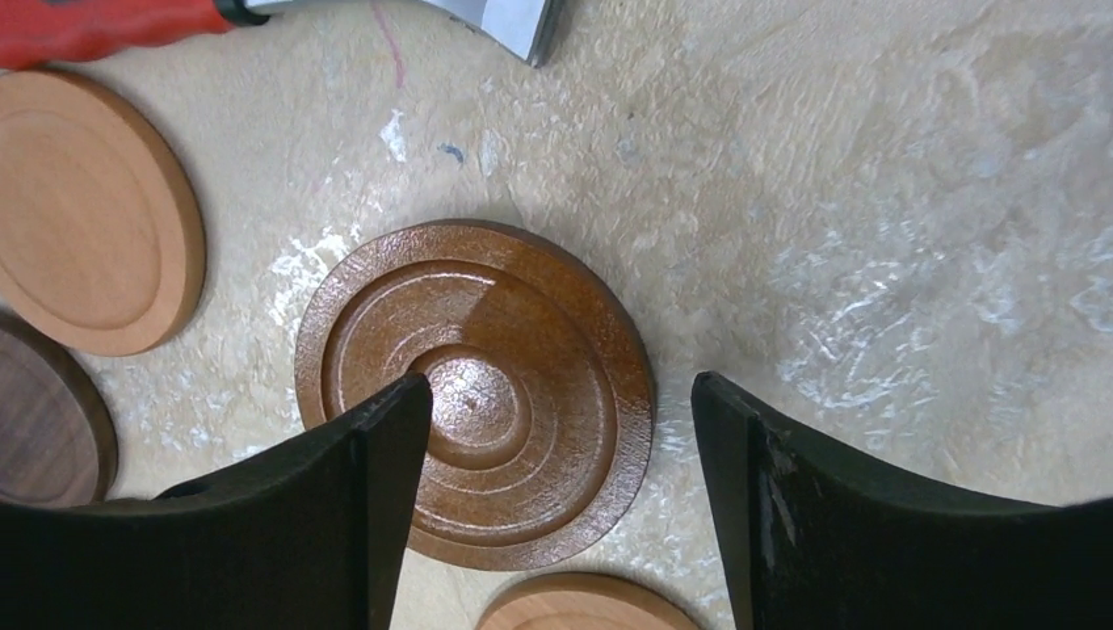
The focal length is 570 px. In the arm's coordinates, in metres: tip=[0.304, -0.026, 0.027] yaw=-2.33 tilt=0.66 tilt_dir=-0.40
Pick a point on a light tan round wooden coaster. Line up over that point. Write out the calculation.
Light tan round wooden coaster: at (103, 239)
Spot straight below the gripper: (570, 370)
Error right in the image ≈ -0.151 m
Error up in the image ≈ 0.032 m
Image right, in the arm's axes = (cos(yaw), sin(yaw)) = (cos(-2.33), sin(-2.33)) = (-0.688, -0.725)
Image up, in the arm's axes = (-sin(yaw), cos(yaw)) = (0.725, -0.688)
Move = error right × image right + error up × image up = -0.151 × (-0.688, -0.725) + 0.032 × (0.725, -0.688) = (0.127, 0.087) m
New position = tip + move = (0.304, -0.026) + (0.127, 0.087) = (0.431, 0.061) m
Distance to move = √(0.127² + 0.087²) = 0.154 m
Lined up already (within 0.02 m)? 0.154 ≥ 0.02, so no
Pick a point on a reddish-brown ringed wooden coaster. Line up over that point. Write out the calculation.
Reddish-brown ringed wooden coaster: at (457, 301)
Spot straight below the gripper: (570, 370)
Error right in the image ≈ -0.031 m
Error up in the image ≈ 0.019 m
Image right, in the arm's axes = (cos(yaw), sin(yaw)) = (cos(-2.33), sin(-2.33)) = (-0.688, -0.725)
Image up, in the arm's axes = (-sin(yaw), cos(yaw)) = (0.725, -0.688)
Move = error right × image right + error up × image up = -0.031 × (-0.688, -0.725) + 0.019 × (0.725, -0.688) = (0.035, 0.009) m
New position = tip + move = (0.304, -0.026) + (0.035, 0.009) = (0.339, -0.017) m
Distance to move = √(0.035² + 0.009²) = 0.036 m
Lined up already (within 0.02 m)? 0.036 ≥ 0.02, so no
